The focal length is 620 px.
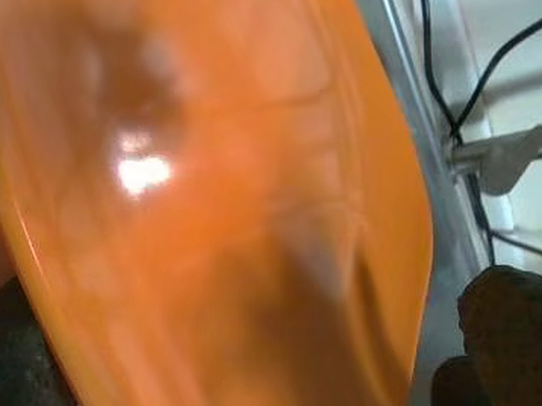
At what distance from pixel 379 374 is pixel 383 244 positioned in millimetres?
53

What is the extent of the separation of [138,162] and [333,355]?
0.302ft

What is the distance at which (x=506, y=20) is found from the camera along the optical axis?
0.504m

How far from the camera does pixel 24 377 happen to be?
0.069m

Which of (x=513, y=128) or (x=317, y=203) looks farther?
(x=513, y=128)

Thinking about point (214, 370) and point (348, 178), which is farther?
point (348, 178)

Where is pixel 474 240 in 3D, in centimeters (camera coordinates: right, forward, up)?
(19.0, 58.5, -3.7)

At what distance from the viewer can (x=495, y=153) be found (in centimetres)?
50.1

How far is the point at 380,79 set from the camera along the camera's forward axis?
257 mm

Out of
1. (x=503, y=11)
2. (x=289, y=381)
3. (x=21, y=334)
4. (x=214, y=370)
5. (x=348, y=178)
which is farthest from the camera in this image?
(x=503, y=11)

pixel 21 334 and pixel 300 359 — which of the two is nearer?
pixel 21 334

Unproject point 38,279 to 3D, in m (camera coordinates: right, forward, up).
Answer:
(-0.029, 0.074, -0.010)

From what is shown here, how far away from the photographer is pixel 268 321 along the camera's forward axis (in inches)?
6.41

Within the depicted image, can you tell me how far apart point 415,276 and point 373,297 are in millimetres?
33

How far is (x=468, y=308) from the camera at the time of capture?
0.334 ft

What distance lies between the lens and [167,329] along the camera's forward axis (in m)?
0.122

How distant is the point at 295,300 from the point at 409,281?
7.7cm

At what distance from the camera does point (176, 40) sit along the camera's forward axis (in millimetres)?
161

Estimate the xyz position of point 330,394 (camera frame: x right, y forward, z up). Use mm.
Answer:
(17, 175, -56)

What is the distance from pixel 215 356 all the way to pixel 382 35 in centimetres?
30.7

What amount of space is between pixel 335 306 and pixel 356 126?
78 millimetres

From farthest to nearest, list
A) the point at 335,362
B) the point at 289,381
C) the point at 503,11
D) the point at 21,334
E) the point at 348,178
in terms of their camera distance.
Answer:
the point at 503,11
the point at 348,178
the point at 335,362
the point at 289,381
the point at 21,334

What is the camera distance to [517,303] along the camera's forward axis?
8.8 centimetres
